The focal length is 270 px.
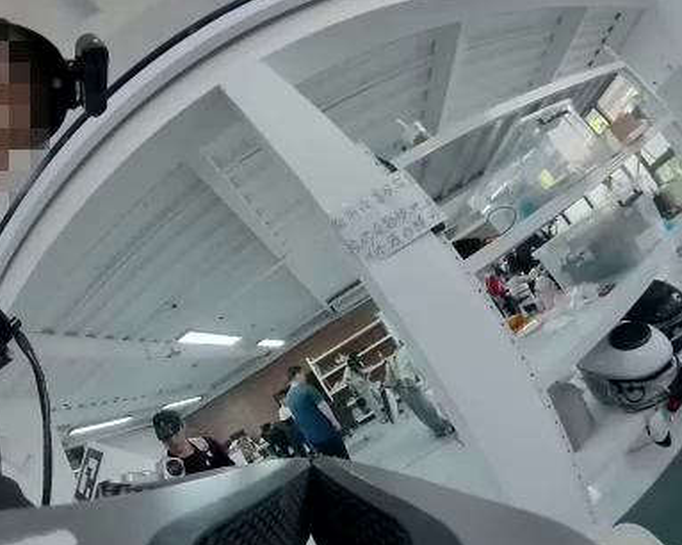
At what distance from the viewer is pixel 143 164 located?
1.158 m

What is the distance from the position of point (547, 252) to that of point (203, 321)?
3.598 metres

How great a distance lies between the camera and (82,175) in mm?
1083

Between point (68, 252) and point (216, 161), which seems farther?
point (216, 161)

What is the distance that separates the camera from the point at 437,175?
4.167ft

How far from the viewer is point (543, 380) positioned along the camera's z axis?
2.256ft

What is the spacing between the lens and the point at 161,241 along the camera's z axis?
187.6cm

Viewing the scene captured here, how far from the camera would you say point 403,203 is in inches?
31.25

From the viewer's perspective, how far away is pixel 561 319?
0.949 m

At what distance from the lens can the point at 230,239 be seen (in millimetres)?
2410

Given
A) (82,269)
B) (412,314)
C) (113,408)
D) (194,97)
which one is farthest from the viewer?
(113,408)

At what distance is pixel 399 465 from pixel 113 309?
3.621m

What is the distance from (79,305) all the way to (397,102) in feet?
10.681

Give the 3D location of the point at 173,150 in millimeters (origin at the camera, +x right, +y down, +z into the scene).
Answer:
(-831, -665, 1224)

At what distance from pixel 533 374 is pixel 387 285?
18.98 inches

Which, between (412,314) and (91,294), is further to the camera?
(91,294)

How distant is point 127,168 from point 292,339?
348.7 centimetres

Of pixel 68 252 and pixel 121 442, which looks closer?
pixel 68 252

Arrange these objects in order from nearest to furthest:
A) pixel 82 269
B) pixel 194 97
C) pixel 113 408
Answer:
pixel 194 97 < pixel 82 269 < pixel 113 408

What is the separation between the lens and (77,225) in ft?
3.621

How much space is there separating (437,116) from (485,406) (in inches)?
104.57

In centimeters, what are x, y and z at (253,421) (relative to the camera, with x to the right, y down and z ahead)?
(-144.1, 243.4, 383.0)

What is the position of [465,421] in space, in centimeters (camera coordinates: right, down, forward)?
(33.4, 36.9, 59.8)
